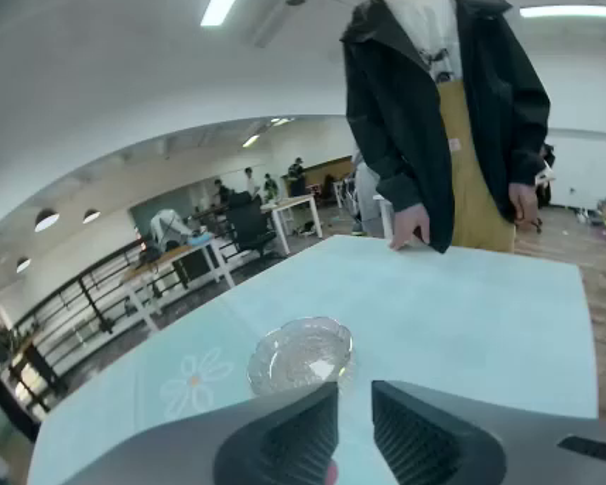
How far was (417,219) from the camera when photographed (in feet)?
1.554

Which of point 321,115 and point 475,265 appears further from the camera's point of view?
point 321,115

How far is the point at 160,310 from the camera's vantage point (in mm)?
2509

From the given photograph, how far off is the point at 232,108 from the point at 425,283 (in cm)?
342.2

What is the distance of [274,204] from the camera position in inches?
125.59

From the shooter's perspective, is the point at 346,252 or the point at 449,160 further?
the point at 346,252

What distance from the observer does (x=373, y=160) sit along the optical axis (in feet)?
1.721

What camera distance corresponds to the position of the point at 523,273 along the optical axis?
0.902ft

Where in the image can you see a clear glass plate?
(300, 354)

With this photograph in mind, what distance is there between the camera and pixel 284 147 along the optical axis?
16.863 ft

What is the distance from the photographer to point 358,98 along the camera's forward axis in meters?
0.508

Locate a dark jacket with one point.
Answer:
(404, 101)

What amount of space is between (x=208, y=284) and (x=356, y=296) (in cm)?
289.6

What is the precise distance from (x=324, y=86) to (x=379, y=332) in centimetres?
451.8

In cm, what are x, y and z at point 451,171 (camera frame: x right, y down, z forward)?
(34.2, -18.5, 42.9)

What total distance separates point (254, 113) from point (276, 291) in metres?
3.274

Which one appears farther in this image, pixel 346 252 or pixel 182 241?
pixel 182 241

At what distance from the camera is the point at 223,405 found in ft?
0.819

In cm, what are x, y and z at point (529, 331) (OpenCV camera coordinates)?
(30.5, 11.2, 17.1)
